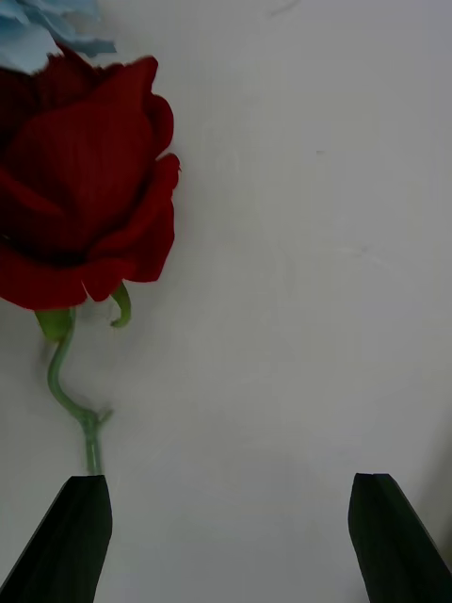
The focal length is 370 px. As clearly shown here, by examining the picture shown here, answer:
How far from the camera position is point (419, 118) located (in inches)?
6.85

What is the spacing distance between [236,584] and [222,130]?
0.766 ft

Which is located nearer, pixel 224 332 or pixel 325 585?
pixel 224 332

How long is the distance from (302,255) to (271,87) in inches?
2.94

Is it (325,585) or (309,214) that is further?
(325,585)

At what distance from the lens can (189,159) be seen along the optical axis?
15.7 cm

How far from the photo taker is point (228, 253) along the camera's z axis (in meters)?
0.17

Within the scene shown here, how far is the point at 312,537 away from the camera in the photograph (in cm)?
20.6

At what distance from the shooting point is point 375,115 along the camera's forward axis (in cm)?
16.9

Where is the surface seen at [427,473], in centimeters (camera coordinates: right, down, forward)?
(12.0, 10.0, 21.4)

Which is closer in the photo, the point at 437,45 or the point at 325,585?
the point at 437,45

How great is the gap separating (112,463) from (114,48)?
17.8 cm

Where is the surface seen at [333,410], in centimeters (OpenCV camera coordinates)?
(5.9, 5.6, 19.3)

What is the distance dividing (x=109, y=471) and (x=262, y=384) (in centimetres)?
8.4

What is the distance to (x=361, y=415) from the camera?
0.20 m

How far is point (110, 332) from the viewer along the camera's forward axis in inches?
6.45

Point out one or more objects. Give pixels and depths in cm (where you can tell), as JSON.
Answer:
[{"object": "red rose", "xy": [81, 189]}, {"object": "curly stem", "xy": [55, 380], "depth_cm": 16.3}]

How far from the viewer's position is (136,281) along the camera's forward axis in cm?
15.6
